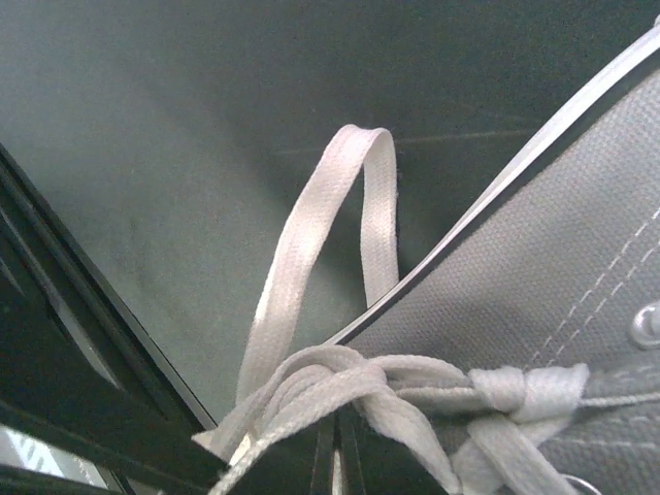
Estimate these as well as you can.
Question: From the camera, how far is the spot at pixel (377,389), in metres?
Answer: 0.068 metres

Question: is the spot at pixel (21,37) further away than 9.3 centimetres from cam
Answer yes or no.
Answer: Yes

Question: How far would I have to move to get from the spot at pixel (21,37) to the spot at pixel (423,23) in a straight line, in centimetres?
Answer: 23.7 centimetres

